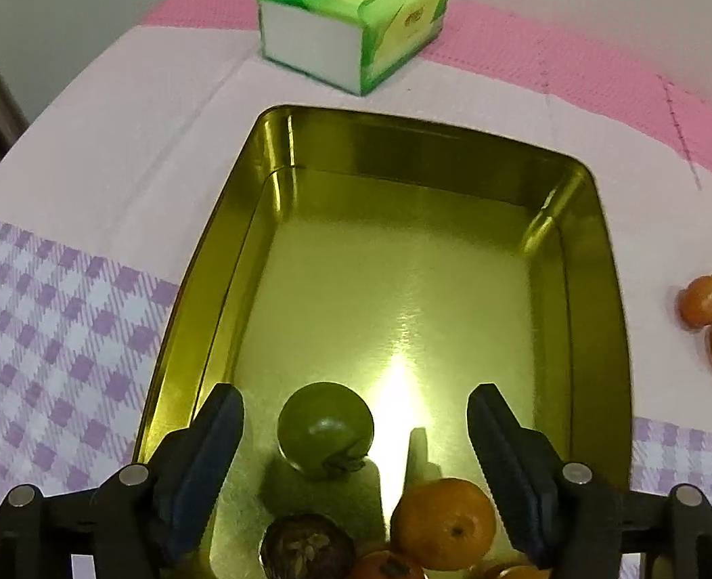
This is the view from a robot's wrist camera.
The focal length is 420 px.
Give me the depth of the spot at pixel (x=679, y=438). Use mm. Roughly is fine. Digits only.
173
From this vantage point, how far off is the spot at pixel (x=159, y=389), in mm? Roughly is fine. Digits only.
133
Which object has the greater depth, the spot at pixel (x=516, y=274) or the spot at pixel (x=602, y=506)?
spot at pixel (x=516, y=274)
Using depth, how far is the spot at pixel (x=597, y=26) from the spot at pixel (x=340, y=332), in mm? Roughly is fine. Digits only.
434
